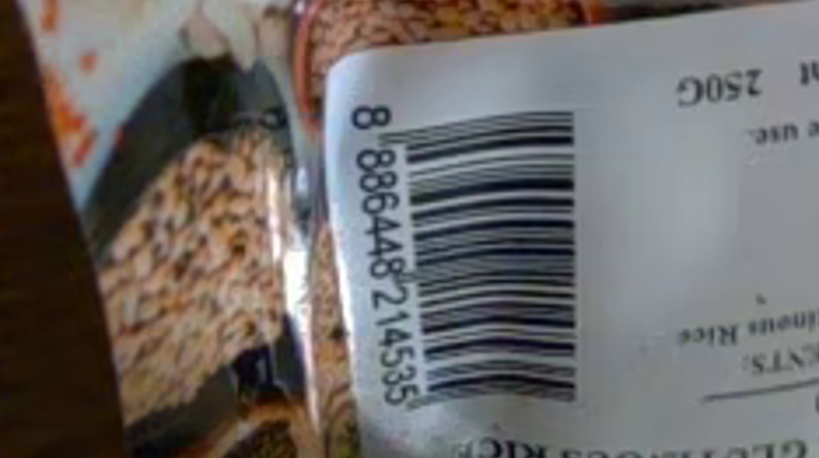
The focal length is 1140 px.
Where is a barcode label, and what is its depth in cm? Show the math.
Location: (484, 166)
Endpoints: (479, 122), (489, 394)
Span in pixels = sqrt((489 - 479)^2 + (394 - 122)^2) = 272 px
True span: about 2.0 cm
Depth = focal length * true span / span in pixels = 1140 * 2.0 / 272 = 8.4 cm
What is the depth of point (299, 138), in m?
0.079
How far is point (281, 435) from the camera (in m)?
0.083
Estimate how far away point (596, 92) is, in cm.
8.0
